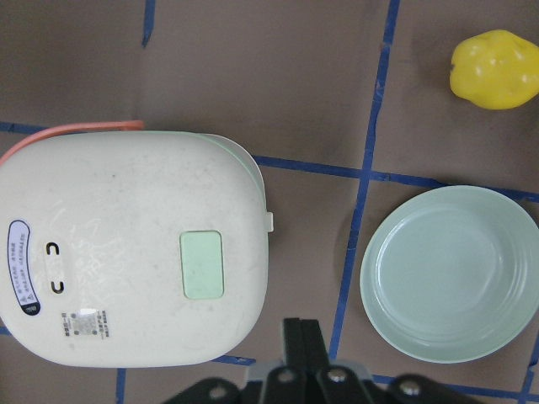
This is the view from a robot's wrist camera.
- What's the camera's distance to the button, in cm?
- Close to 24.5 cm.
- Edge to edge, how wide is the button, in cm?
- My estimate is 2.6 cm.
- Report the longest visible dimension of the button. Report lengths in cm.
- It measures roughly 4.5 cm.
